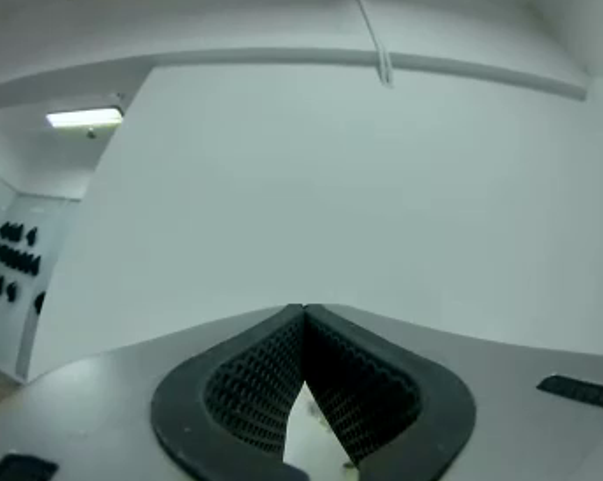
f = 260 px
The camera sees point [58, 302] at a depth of 0.585m.
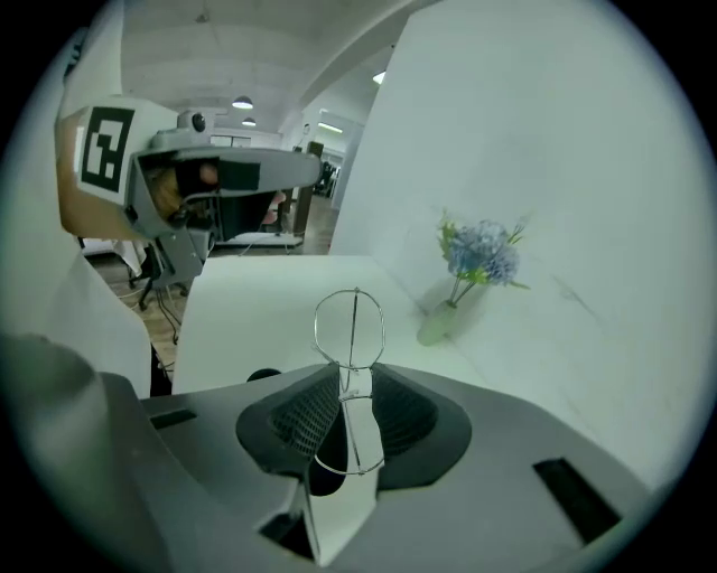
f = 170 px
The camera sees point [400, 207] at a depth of 0.562m.
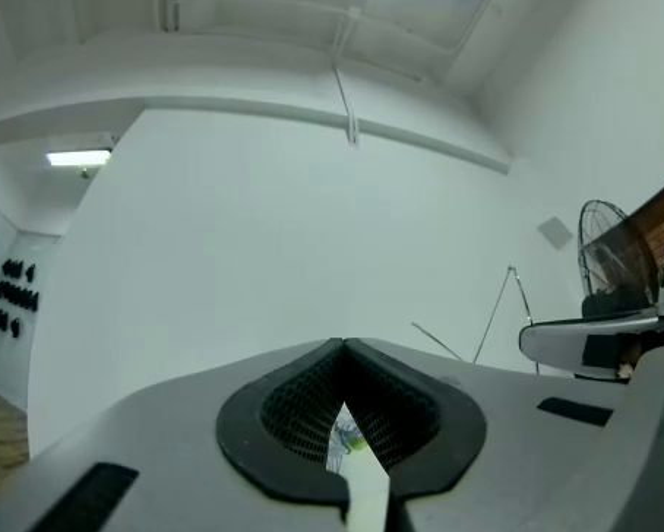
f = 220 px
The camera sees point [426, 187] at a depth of 0.885m.
